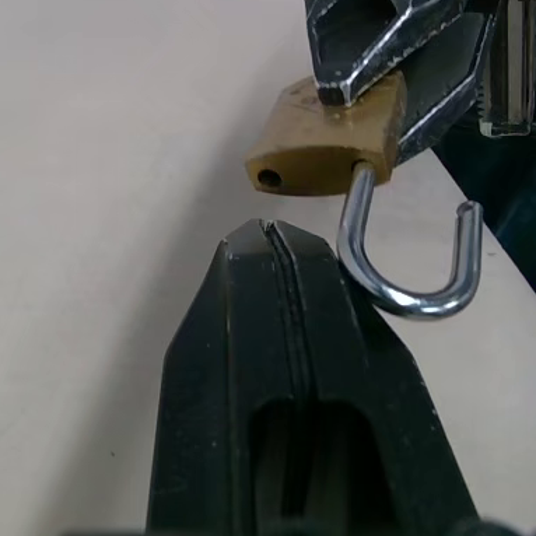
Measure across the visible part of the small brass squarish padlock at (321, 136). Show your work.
Physical span ≈ 2.3 cm
Edge pixels: (256, 141), (401, 130)
Span in the image = √((401 - 256)² + (141 - 130)²) = 145 px
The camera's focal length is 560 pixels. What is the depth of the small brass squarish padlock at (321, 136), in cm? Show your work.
Distance = focal length × physical span / span in the image = 560 × 2.3 / 145 = 8.9 cm
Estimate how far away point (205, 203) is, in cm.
27.8
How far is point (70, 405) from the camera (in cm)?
19.4
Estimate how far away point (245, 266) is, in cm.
7.6
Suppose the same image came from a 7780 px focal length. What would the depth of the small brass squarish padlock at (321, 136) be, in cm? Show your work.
Distance = focal length × physical span / span in the image = 7780 × 2.3 / 145 = 123.4 cm
